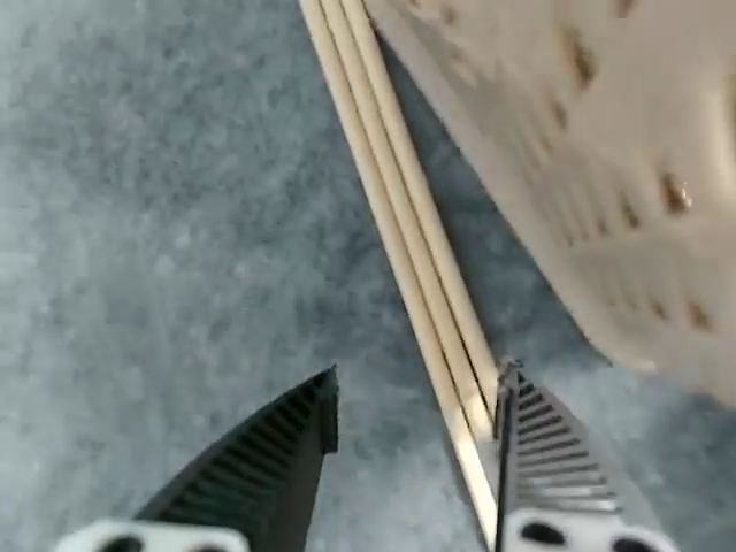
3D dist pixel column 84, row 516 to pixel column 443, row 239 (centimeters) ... 14.5
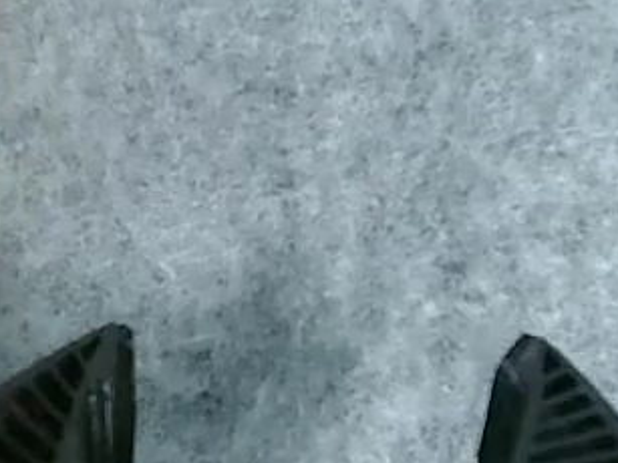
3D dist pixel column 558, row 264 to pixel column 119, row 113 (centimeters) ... 8.1
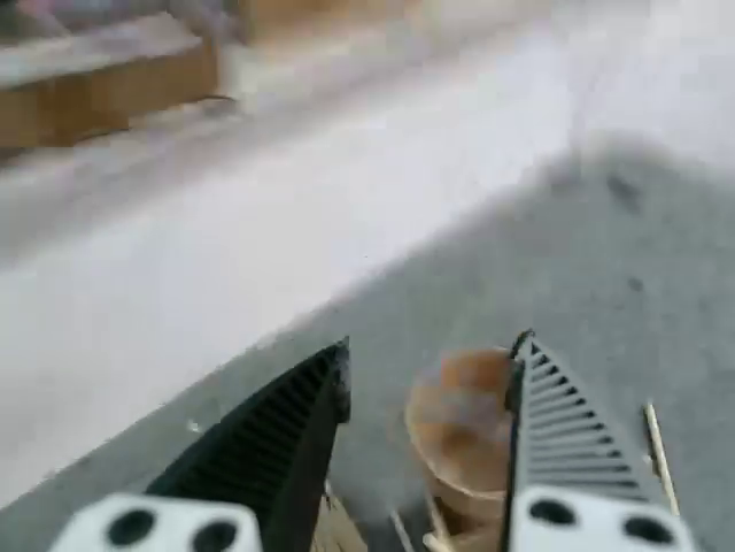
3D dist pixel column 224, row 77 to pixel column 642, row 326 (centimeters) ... 41.9
